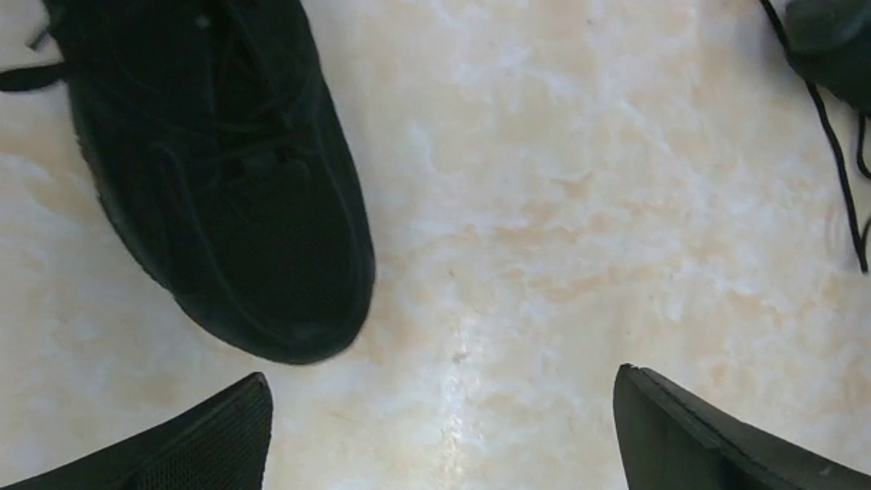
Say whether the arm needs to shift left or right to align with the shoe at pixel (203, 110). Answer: Confirmed: left.
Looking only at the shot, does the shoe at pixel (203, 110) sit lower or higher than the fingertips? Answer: The shoe at pixel (203, 110) is higher in the shot.
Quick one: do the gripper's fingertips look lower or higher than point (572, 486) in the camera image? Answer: In the camera image, the gripper's fingertips appear higher than point (572, 486).
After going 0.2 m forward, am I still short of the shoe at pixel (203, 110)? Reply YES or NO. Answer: NO
